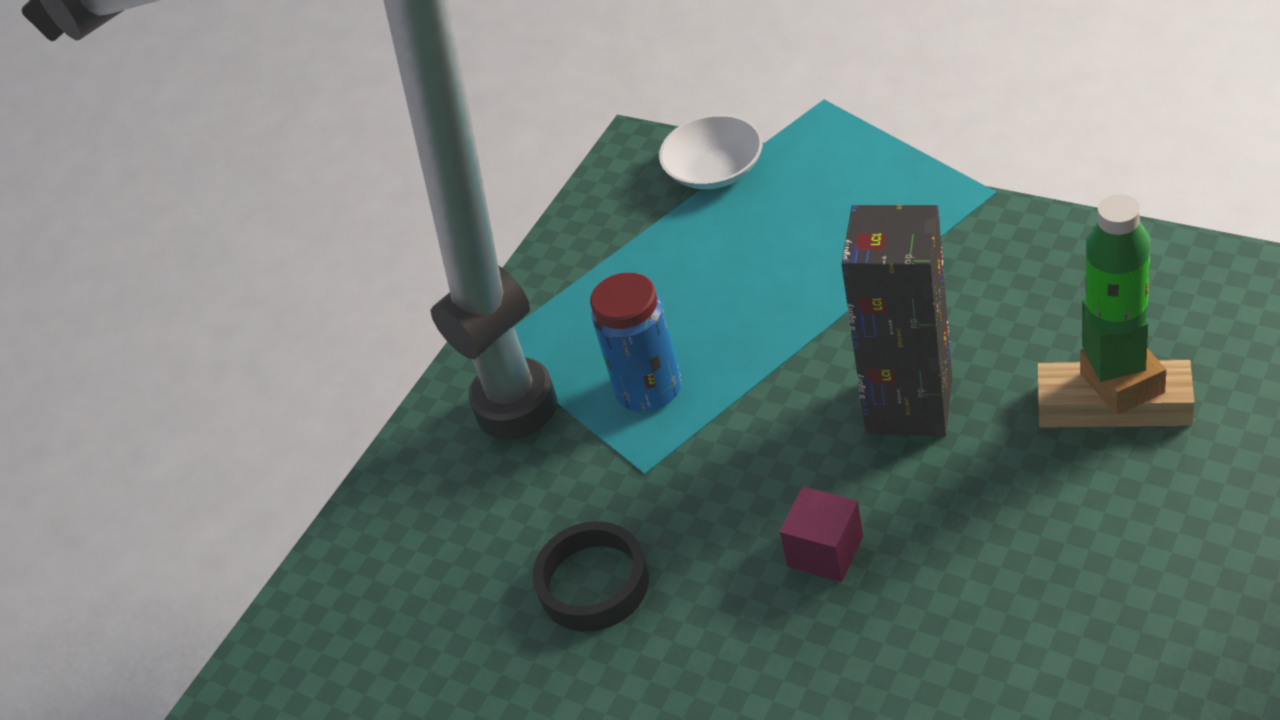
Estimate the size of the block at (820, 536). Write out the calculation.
True size ~ 6.6 cm
Endpoints: (810, 573), (832, 494)
Size in the image = sqrt((832 - 810)**2 + (573 - 494)**2) = 82 px
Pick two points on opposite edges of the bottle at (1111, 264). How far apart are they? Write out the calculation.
True size ~ 4.6 cm
Endpoints: (1086, 264), (1149, 264)
Size in the image = 1149 - 1086 = 63 px
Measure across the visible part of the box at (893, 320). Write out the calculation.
True size ~ 7.7 cm
Endpoints: (850, 324), (946, 316)
Size in the image = sqrt((946 - 850)**2 + (324 - 316)**2) = 96 px
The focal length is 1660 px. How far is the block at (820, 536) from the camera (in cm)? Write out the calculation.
Distance from the camera = focal length * true size / size in the image = 1660 * 6.6 / 82 = 133.6 cm
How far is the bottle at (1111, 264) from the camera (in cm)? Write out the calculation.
Distance from the camera = focal length * true size / size in the image = 1660 * 4.6 / 63 = 121.2 cm
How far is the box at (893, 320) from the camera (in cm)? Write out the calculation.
Distance from the camera = focal length * true size / size in the image = 1660 * 7.7 / 96 = 133.1 cm
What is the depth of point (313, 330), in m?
2.58
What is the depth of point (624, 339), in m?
1.42
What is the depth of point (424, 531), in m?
1.45
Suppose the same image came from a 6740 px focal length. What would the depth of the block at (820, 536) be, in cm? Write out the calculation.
Distance from the camera = focal length * true size / size in the image = 6740 * 6.6 / 82 = 542.5 cm
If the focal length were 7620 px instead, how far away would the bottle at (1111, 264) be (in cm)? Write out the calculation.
Distance from the camera = focal length * true size / size in the image = 7620 * 4.6 / 63 = 556.4 cm
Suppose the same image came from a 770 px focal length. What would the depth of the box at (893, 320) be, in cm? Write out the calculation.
Distance from the camera = focal length * true size / size in the image = 770 * 7.7 / 96 = 61.8 cm
